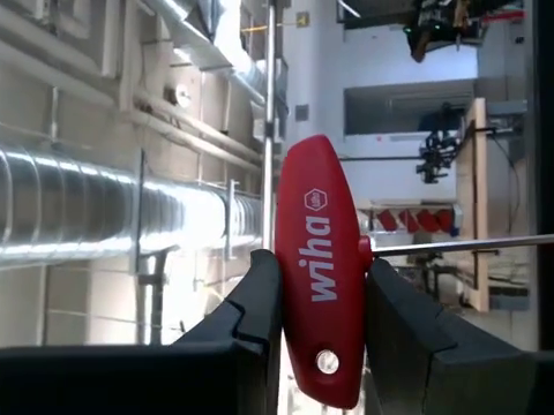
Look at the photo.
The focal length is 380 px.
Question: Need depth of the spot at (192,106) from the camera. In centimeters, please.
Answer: About 328.2 centimeters.

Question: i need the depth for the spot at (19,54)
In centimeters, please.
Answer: Roughly 179.3 centimeters.

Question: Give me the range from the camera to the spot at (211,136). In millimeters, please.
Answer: Maybe 3520 millimeters.

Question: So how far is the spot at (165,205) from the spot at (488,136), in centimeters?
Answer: That's roughly 195.7 centimeters.

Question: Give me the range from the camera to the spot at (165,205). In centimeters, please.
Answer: It's about 231.1 centimeters away.

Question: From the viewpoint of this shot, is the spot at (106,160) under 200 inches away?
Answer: Yes.

